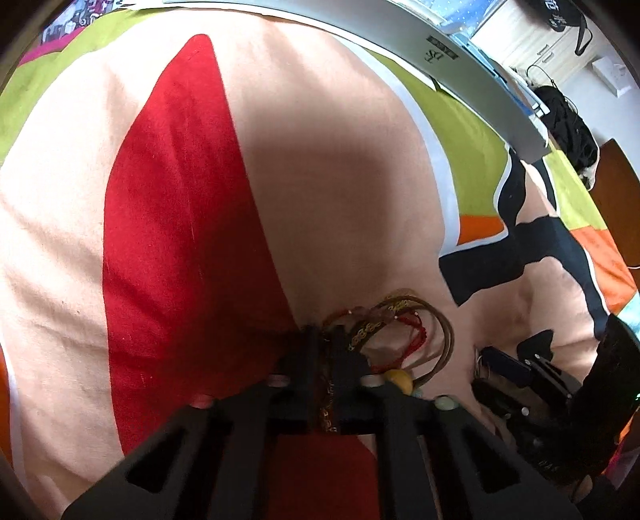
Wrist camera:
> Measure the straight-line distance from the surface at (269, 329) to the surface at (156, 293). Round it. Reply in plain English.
Between the surface at (269, 329) and the surface at (156, 293), the distance is 0.06 metres.
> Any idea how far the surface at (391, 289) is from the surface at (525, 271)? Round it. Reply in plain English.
The real-world distance between the surface at (391, 289) and the surface at (525, 271) is approximately 0.17 metres.
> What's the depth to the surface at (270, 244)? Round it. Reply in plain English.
In this image, the depth of the surface at (270, 244) is roughly 0.11 metres.
